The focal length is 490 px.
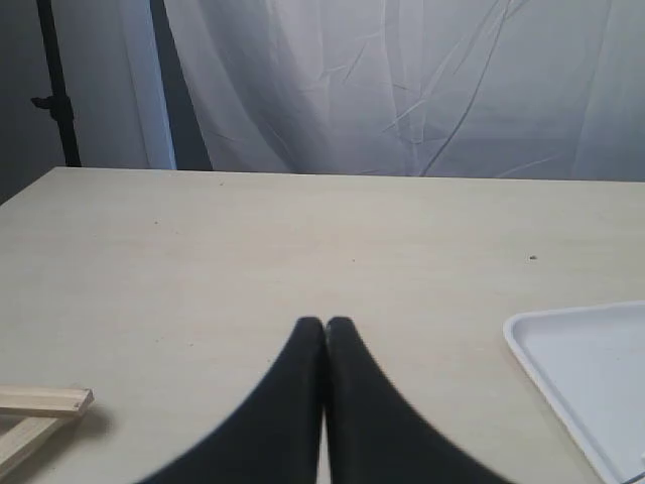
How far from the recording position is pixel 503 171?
836mm

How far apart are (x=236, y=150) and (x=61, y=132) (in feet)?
1.005

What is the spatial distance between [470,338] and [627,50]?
0.573 m

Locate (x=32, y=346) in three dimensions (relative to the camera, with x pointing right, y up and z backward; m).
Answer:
(-0.230, -0.101, -0.401)

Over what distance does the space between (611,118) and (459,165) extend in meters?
0.234

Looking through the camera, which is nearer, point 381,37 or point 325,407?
point 325,407

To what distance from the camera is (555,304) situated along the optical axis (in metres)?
0.446

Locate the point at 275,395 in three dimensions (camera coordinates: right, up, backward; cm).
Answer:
(-0.7, -2.8, -8.0)

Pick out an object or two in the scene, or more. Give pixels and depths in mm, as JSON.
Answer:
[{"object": "tray", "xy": [579, 368], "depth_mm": 373}]

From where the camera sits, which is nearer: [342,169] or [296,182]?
[296,182]

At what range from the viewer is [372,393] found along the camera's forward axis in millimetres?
82

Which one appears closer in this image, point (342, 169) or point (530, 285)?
point (530, 285)

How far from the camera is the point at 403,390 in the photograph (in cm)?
35.8

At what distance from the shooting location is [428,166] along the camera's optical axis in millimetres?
851

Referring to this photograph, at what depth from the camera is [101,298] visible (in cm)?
45.6

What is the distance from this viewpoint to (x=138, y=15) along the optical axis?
3.140 ft

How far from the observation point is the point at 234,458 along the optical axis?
0.206 ft

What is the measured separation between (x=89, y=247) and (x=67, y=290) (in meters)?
0.078
